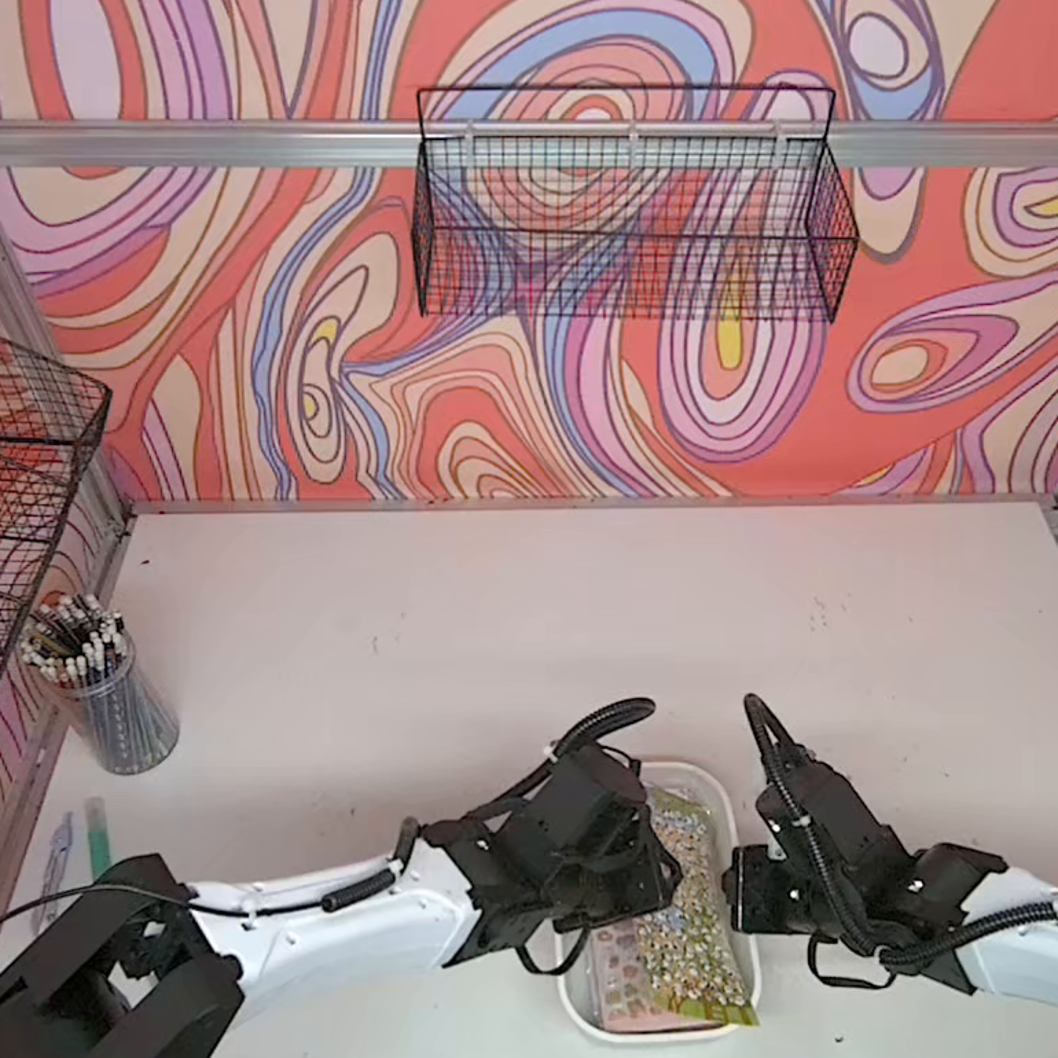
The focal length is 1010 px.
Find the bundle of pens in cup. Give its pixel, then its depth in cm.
(73, 640), 90.4 cm
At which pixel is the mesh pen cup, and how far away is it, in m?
(138, 728), 0.963 m
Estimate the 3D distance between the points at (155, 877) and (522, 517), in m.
0.826
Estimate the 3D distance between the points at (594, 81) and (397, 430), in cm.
44.5
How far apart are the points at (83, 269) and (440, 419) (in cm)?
39.7
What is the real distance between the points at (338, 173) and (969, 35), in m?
0.577
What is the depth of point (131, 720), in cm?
94.9
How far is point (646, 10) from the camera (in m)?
0.860
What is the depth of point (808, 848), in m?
0.682
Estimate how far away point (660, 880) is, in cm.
74.2
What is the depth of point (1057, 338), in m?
1.095
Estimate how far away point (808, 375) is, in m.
1.136
